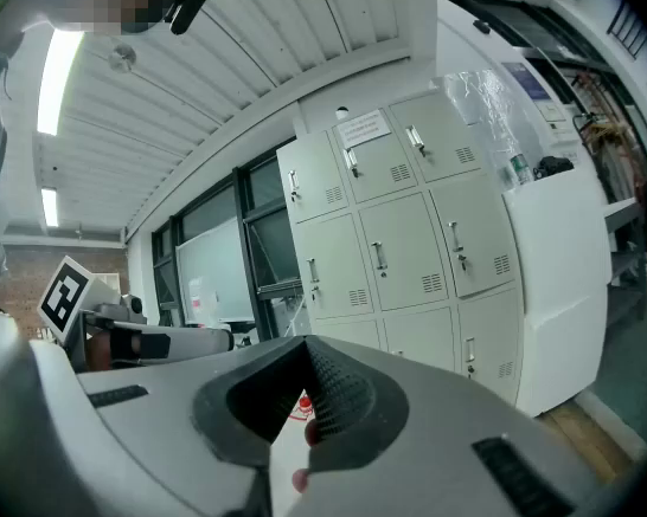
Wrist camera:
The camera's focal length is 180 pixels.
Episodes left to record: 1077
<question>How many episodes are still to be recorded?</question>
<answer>There are 1077 episodes left to record.</answer>
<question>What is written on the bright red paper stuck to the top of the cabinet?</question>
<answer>The paper stuck near the top of the cabinet is white, not red, and its writing is too small to read.</answer>
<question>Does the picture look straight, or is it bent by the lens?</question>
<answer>It is bent by a wide-angle lens, so straight lines such as the ceiling edges look curved.</answer>
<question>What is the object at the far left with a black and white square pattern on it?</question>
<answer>It is a white block or panel with a printed black and white marker on its face.</answer>
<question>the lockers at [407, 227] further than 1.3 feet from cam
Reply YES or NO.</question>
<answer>YES</answer>
